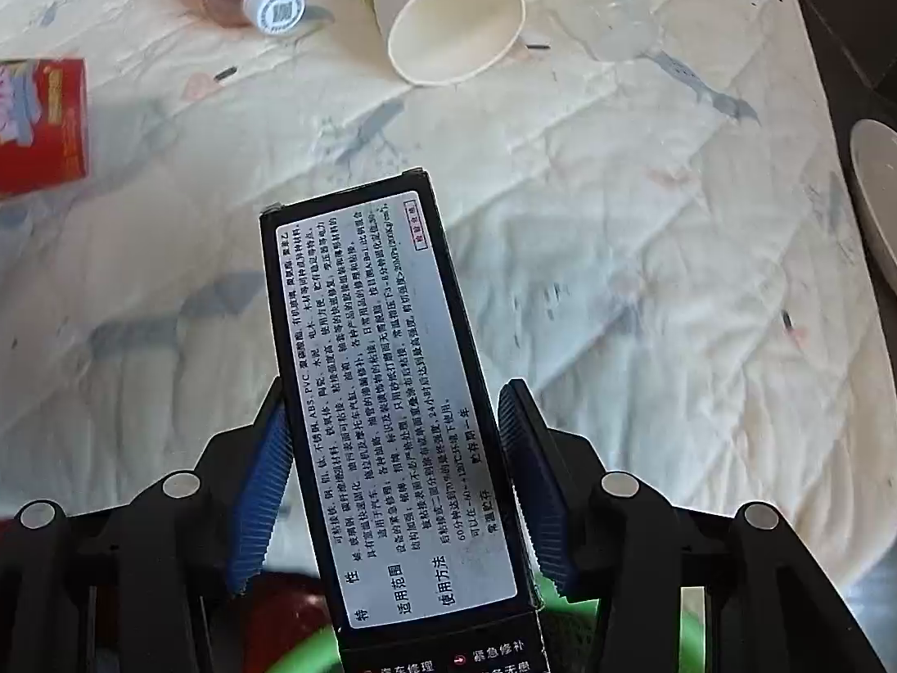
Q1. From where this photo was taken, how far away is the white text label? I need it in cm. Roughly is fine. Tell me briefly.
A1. I'd say 10 cm.

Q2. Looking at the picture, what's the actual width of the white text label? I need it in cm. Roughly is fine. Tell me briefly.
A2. Something like 4 cm.

